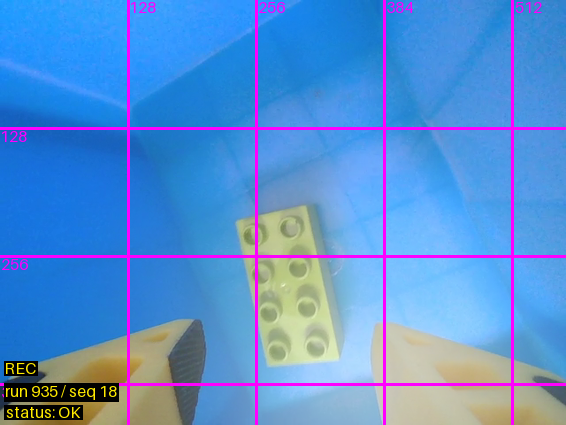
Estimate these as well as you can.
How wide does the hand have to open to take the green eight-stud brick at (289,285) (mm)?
The green eight-stud brick at (289,285) is approximately 35 mm in width.

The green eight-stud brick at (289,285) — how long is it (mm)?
A ruler laid along the green eight-stud brick at (289,285) would read about 65 mm.

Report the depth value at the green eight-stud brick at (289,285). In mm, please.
The distance from the camera to the green eight-stud brick at (289,285) comes out to 145 mm.

